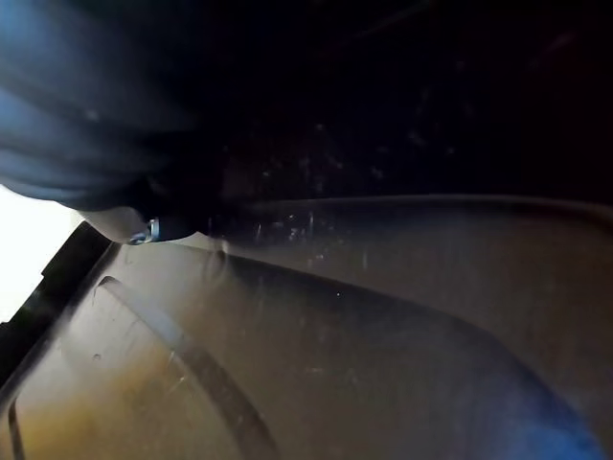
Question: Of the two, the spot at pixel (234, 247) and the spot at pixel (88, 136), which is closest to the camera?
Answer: spot at pixel (88, 136)

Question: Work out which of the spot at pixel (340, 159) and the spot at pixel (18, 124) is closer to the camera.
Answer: spot at pixel (18, 124)

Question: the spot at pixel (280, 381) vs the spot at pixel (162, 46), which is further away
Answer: spot at pixel (280, 381)

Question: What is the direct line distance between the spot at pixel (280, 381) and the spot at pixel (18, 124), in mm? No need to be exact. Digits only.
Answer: 95

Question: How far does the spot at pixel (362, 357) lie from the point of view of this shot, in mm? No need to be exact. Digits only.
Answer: 79

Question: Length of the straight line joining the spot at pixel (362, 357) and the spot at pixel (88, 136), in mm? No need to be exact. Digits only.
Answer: 90

